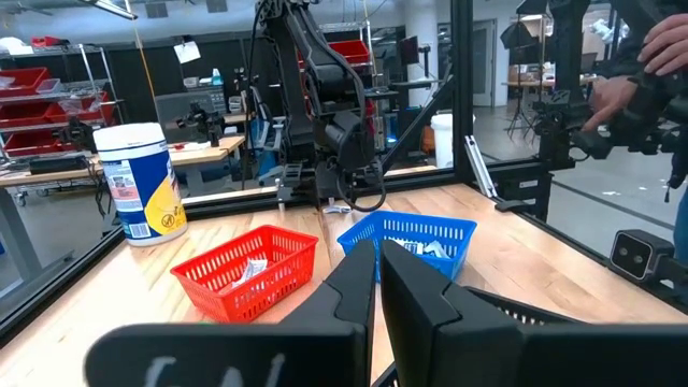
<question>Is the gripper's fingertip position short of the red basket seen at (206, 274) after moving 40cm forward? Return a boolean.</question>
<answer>false</answer>
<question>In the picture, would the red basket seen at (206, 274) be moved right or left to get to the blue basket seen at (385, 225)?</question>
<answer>right</answer>
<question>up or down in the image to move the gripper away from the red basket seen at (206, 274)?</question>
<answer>up</answer>
